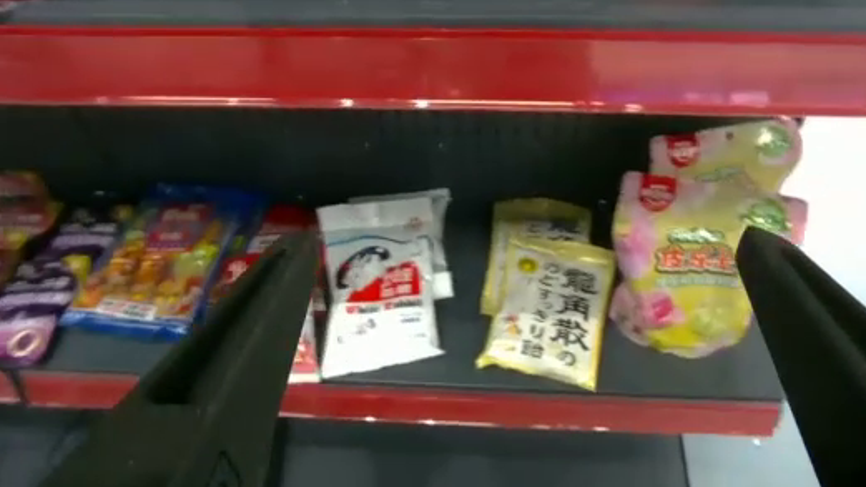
**Is the white snack bag at (376, 240) more than 7 cm in width? Reply YES or NO.**
YES

